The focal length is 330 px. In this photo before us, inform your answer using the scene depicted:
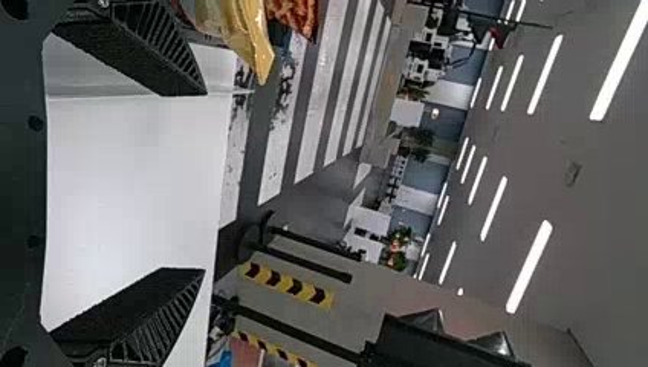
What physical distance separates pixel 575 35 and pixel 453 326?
15.180 ft

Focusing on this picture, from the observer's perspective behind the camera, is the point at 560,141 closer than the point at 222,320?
No

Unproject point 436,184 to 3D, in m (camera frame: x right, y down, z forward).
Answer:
(5.009, 0.102, 14.805)

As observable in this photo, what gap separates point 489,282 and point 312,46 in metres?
4.404

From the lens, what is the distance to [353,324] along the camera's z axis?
2.520 meters

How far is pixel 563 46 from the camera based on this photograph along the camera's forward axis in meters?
4.993

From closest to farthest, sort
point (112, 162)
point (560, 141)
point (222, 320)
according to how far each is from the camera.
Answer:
point (112, 162), point (222, 320), point (560, 141)

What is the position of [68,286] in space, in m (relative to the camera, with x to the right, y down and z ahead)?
(-0.309, 0.127, 0.397)

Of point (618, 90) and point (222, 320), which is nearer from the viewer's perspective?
point (222, 320)

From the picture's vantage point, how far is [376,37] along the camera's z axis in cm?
504.1

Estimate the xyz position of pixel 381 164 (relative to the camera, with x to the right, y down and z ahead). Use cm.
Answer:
(117.0, -36.1, 680.7)

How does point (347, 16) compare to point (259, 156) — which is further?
point (347, 16)

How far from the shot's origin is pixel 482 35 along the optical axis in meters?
5.629

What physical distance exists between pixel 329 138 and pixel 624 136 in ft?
9.335

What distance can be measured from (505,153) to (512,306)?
3.478 metres

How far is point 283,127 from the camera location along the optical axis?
2.744m

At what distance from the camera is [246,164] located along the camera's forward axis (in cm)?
231.8

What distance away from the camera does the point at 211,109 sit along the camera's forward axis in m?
0.561

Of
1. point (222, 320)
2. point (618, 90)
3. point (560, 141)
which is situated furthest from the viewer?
point (560, 141)

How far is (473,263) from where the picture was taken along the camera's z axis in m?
6.353

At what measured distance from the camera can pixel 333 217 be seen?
595.5cm

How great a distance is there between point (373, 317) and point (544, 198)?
291.0 cm

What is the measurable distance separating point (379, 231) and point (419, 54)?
4651 millimetres
